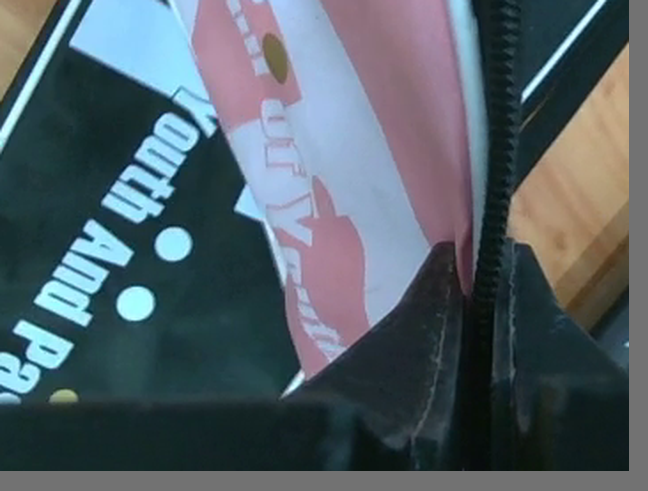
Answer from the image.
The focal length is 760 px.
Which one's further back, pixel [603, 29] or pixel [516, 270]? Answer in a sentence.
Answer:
Seen from the camera, of pixel [603, 29] and pixel [516, 270] the further one is pixel [603, 29].
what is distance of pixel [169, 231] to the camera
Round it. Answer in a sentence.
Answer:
From where the picture was taken, pixel [169, 231] is about 29 centimetres away.
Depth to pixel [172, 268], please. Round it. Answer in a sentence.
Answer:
Pixel [172, 268] appears at a camera distance of 30 centimetres.
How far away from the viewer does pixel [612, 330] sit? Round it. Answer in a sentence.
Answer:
From where the picture was taken, pixel [612, 330] is about 34 centimetres away.
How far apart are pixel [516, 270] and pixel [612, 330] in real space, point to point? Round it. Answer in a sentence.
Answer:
Going straight from pixel [516, 270] to pixel [612, 330] covers 26 centimetres.
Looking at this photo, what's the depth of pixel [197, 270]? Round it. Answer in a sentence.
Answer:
Pixel [197, 270] is at a depth of 30 centimetres.
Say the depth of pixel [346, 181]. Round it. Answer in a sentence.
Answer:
The camera sees pixel [346, 181] at a depth of 17 centimetres.
